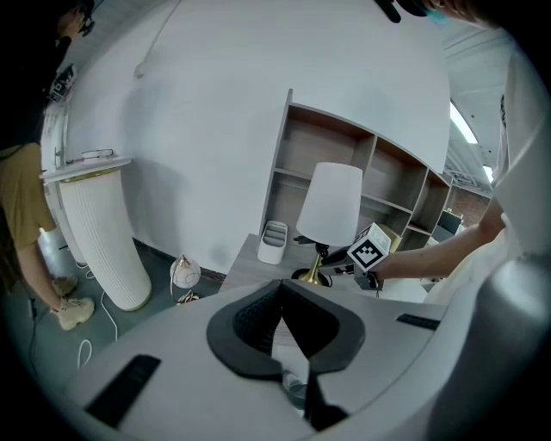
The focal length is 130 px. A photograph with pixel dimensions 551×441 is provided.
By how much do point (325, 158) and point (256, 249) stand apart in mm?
485

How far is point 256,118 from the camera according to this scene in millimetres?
457

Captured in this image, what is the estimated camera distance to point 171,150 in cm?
51.5

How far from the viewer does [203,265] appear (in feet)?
2.610

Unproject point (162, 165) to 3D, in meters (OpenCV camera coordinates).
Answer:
(-0.631, -0.294, 0.548)

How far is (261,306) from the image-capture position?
76 millimetres

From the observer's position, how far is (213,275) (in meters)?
0.814

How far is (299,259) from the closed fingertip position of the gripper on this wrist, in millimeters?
473

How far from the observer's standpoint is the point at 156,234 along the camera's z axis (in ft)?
2.410

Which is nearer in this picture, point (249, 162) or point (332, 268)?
point (332, 268)

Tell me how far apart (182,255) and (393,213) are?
1.005 metres

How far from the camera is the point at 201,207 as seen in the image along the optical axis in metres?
0.628

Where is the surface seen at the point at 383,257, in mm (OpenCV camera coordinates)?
(227, 81, 226)

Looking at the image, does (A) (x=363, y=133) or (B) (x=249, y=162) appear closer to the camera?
(A) (x=363, y=133)

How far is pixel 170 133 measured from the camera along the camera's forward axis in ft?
1.581

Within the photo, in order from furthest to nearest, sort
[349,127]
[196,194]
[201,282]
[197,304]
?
[201,282]
[196,194]
[349,127]
[197,304]

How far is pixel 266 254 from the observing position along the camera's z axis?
486 millimetres

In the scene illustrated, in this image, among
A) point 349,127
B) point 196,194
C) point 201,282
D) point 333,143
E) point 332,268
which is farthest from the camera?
point 201,282

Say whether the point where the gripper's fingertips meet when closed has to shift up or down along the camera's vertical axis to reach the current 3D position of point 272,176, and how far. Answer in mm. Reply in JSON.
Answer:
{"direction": "up", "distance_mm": 196}

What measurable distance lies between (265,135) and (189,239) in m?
0.727

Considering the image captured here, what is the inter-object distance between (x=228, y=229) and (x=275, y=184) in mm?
342

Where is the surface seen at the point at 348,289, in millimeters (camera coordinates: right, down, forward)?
(288, 287, 450)

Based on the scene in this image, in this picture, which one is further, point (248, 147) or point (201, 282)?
point (201, 282)

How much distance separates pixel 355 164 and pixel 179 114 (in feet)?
2.793

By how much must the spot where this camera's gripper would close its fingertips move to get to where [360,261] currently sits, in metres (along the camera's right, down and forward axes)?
(0.181, 0.043, 0.148)

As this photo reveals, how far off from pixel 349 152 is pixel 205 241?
2.893 feet

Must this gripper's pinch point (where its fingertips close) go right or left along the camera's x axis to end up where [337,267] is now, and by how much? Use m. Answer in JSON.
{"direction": "right", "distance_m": 0.152}
